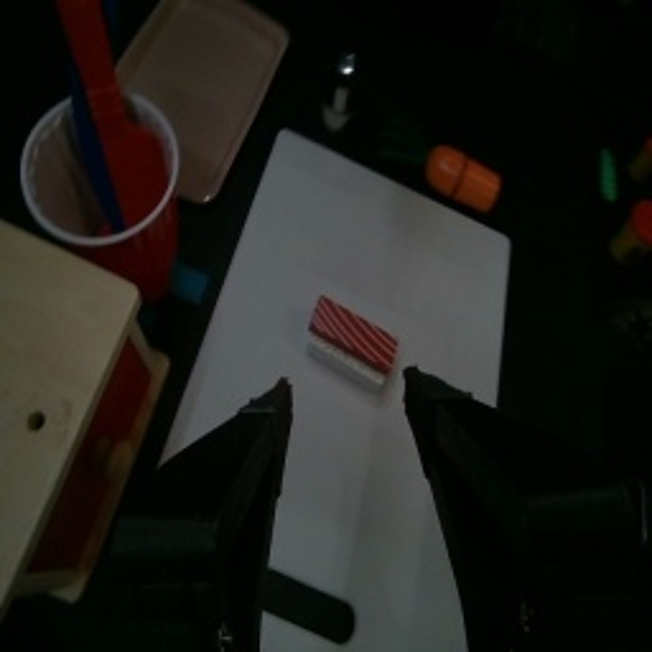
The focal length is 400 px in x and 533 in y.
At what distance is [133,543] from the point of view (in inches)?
2.77

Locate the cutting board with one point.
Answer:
(385, 281)

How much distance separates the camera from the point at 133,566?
0.229ft

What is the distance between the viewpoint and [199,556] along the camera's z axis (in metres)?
0.070

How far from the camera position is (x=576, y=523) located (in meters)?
0.071
